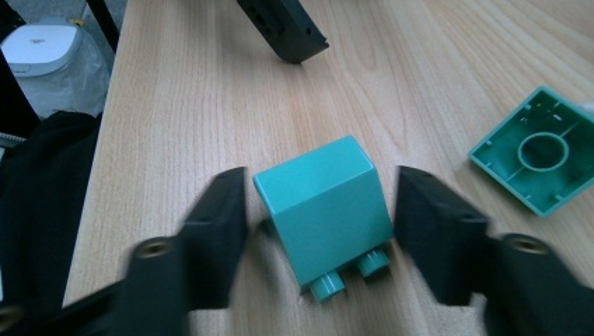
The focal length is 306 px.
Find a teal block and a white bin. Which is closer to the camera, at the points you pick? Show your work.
Teal block: at (318, 189), depth ≈ 8.0 cm
White bin: at (42, 48), depth ≈ 74.4 cm
Depths: 8.0 < 74.4
Closer: teal block
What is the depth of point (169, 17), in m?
0.171
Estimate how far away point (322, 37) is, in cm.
13.1
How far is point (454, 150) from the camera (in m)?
0.124
